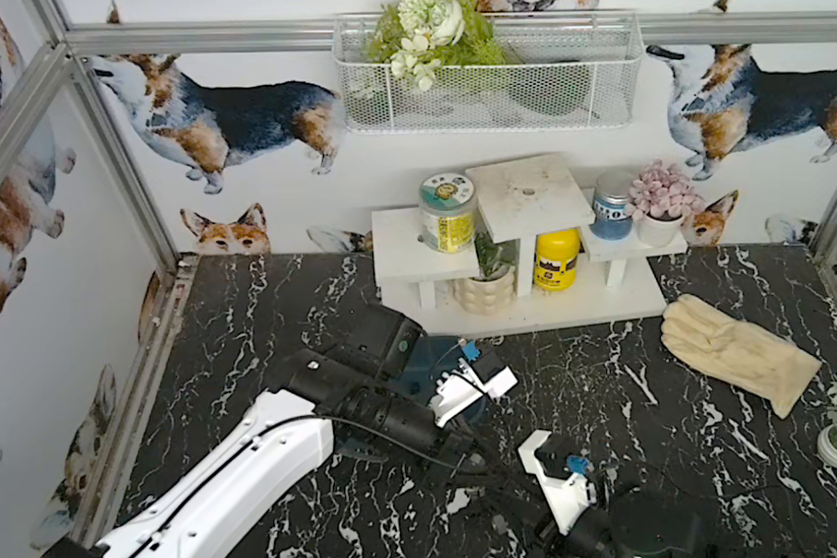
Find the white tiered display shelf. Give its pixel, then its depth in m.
(530, 259), 1.098 m
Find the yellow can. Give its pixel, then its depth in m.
(558, 252), 1.095 m
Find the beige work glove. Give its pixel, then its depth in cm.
(759, 362), 108.4 cm
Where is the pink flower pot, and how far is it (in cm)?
(660, 201), 94.6 cm
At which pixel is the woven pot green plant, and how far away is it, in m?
(491, 291), 1.081 m
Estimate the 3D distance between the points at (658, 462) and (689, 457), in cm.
4.8
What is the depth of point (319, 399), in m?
0.56
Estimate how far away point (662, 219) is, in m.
0.96
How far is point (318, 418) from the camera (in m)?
0.55
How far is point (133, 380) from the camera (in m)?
1.14
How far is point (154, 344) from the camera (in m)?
1.16
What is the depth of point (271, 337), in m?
1.12
